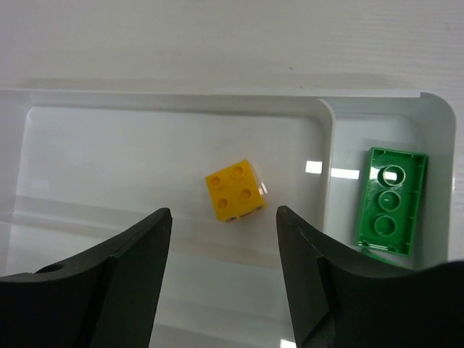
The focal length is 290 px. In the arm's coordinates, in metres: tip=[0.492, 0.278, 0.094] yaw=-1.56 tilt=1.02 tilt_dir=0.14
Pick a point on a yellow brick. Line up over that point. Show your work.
Yellow brick: at (235, 195)
Going straight down, the gripper lands at: (237, 213)
Gap right in the picture: about -0.001 m
Gap up in the picture: about 0.012 m
Picture right, in the arm's axes = (cos(yaw), sin(yaw)) = (cos(-1.56), sin(-1.56)) = (0.011, -1.000)
Picture up, in the arm's axes = (-sin(yaw), cos(yaw)) = (1.000, 0.011)
Move = gap right * picture right + gap up * picture up = -0.001 * (0.011, -1.000) + 0.012 * (1.000, 0.011) = (0.012, 0.001) m
New position = tip + move = (0.492, 0.278) + (0.012, 0.001) = (0.504, 0.279) m
Distance to move = sqrt(0.012^2 + 0.001^2) = 0.012 m
Lined up already (within 0.02 m)? 0.012 < 0.02, so yes
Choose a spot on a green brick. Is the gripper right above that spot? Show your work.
Green brick: at (394, 173)
Going straight down, the gripper lands at: (237, 213)
Gap right in the picture: about 0.098 m
Gap up in the picture: about 0.024 m
Picture right, in the arm's axes = (cos(yaw), sin(yaw)) = (cos(-1.56), sin(-1.56)) = (0.011, -1.000)
Picture up, in the arm's axes = (-sin(yaw), cos(yaw)) = (1.000, 0.011)
Move = gap right * picture right + gap up * picture up = 0.098 * (0.011, -1.000) + 0.024 * (1.000, 0.011) = (0.025, -0.098) m
New position = tip + move = (0.492, 0.278) + (0.025, -0.098) = (0.517, 0.180) m
Distance to move = sqrt(0.025^2 + (-0.098)^2) = 0.101 m
Lined up (within 0.02 m)? 0.101 >= 0.02, so no
